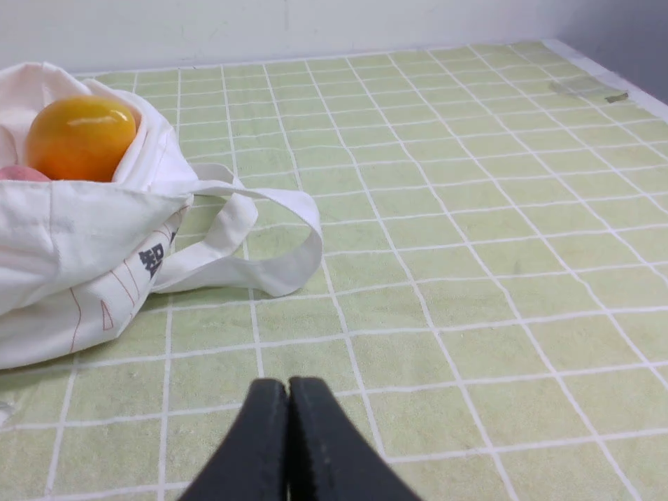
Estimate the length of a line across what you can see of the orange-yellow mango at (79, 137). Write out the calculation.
True span ≈ 6.1 cm
Opposite edges: (28, 135), (133, 140)
Span in the image = √((133 - 28)² + (140 - 135)²) = 105 px
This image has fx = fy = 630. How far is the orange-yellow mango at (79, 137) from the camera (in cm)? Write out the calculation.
Depth = focal length × true span / span in the image = 630 × 6.1 / 105 = 36.6 cm
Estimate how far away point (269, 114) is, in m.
0.61
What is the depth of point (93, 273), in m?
0.30
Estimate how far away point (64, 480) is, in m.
0.27
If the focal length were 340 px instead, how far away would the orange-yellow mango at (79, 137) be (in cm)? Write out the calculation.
Depth = focal length × true span / span in the image = 340 × 6.1 / 105 = 19.8 cm
